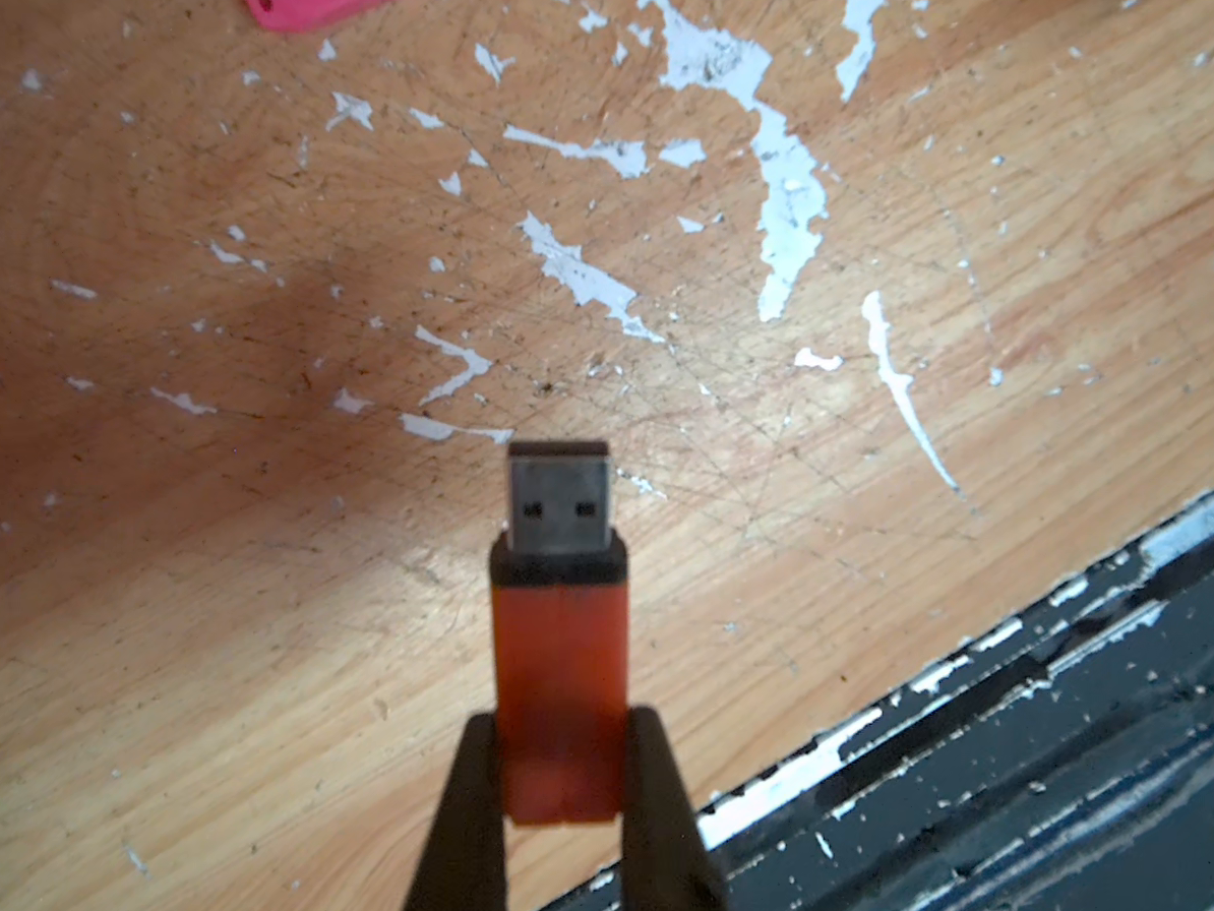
Question: Determine the physical width of the orange usb drive.
Answer: 1.6 centimeters

Question: What's the physical length of the orange usb drive?
Answer: 4.8 centimeters

